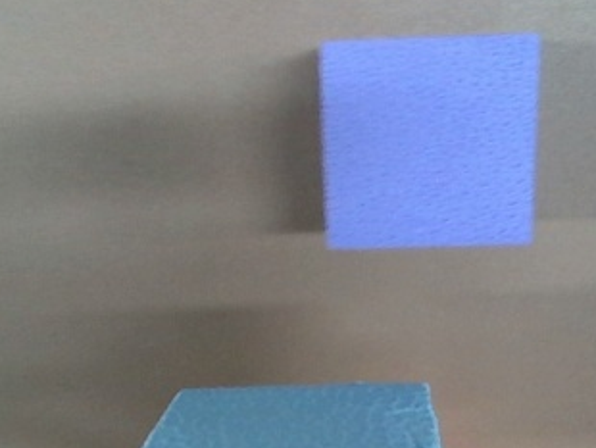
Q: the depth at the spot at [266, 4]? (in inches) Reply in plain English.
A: It's roughly 10.4 inches from the lens.
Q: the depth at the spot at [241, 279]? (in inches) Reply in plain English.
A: It's roughly 11.4 inches from the lens.
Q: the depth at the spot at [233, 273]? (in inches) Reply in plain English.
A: It's roughly 11.4 inches from the lens.
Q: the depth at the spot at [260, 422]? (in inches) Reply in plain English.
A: It's roughly 5.9 inches from the lens.
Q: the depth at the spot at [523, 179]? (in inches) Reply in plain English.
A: It's roughly 8.2 inches from the lens.
